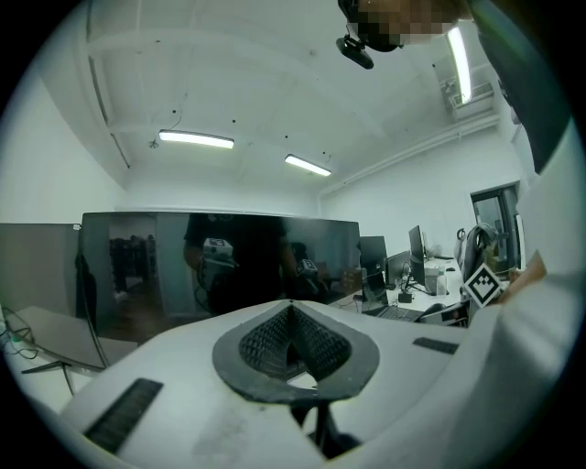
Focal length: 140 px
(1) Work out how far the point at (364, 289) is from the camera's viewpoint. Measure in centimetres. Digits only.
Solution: 66.4
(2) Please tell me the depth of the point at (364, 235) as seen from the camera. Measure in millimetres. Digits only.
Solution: 3483
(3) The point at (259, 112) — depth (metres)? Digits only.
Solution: 1.972
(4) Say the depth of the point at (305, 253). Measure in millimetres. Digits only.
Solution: 303
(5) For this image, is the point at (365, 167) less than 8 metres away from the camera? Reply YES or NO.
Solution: YES
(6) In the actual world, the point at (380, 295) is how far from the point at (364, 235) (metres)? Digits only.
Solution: 3.184
